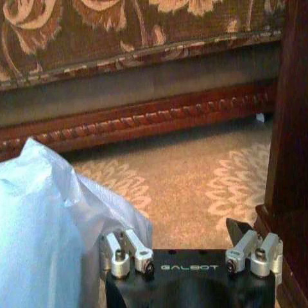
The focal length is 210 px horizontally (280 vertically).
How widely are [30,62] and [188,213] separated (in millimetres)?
479

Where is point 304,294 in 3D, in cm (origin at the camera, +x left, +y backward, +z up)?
(-21.2, -27.2, -14.8)

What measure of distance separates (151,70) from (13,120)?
0.434m

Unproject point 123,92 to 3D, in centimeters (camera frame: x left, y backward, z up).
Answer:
(9.2, -65.3, 14.1)

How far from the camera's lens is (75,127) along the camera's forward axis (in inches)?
26.65

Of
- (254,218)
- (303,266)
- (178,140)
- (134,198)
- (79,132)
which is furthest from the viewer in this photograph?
(178,140)

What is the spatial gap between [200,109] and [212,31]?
20.0 cm

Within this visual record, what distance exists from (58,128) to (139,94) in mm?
262

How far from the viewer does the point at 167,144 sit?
0.795 metres

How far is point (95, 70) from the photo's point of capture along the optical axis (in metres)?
0.552

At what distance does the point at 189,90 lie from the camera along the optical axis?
660 mm

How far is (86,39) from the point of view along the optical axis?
0.518 metres

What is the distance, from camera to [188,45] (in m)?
0.524

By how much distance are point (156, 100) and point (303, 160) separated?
433 mm

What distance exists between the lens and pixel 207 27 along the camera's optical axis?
0.508 m

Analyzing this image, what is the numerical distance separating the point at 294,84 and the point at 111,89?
1.616ft

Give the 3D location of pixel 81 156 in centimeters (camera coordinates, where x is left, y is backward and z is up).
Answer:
(27.3, -82.2, -0.9)

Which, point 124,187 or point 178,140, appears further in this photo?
point 178,140

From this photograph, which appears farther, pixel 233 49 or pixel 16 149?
pixel 16 149

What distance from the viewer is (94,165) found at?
0.770 meters

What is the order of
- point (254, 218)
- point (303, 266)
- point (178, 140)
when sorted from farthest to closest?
point (178, 140) → point (254, 218) → point (303, 266)

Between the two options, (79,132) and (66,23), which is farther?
(79,132)

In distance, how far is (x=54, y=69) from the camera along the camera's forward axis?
0.540 metres
